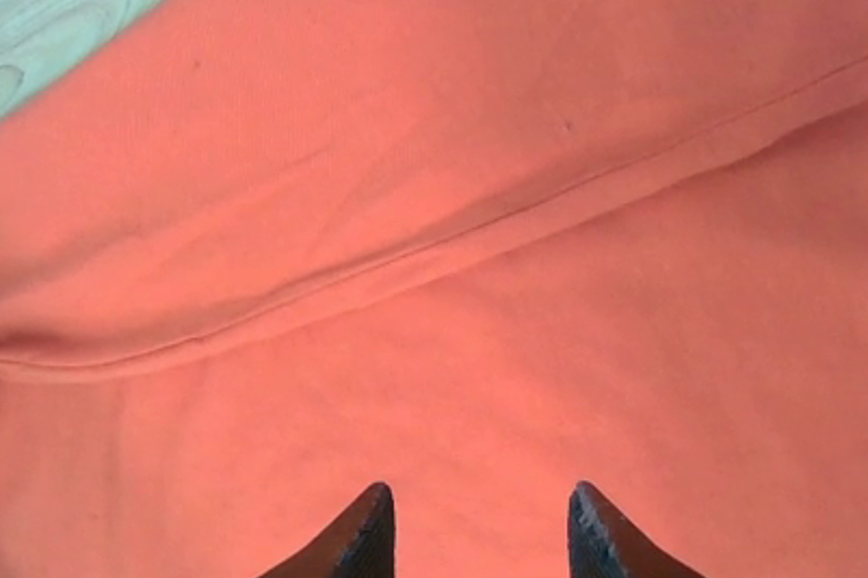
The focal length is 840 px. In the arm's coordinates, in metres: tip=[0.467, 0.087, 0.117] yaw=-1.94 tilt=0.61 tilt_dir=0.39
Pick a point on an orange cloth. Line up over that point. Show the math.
Orange cloth: at (682, 189)
Where the gripper would land: (639, 327)
Error right in the picture: about 0.008 m
Error up in the picture: about 0.037 m
Picture right, in the arm's axes = (cos(yaw), sin(yaw)) = (cos(-1.94), sin(-1.94)) = (-0.361, -0.933)
Picture up, in the arm's axes = (-sin(yaw), cos(yaw)) = (0.933, -0.361)
Move = error right * picture right + error up * picture up = 0.008 * (-0.361, -0.933) + 0.037 * (0.933, -0.361) = (0.032, -0.021) m
New position = tip + move = (0.467, 0.087) + (0.032, -0.021) = (0.499, 0.066) m
Length of the move = sqrt(0.032^2 + (-0.021)^2) = 0.038 m
Lined up before the move (within 0.02 m)? 0.038 >= 0.02, so no
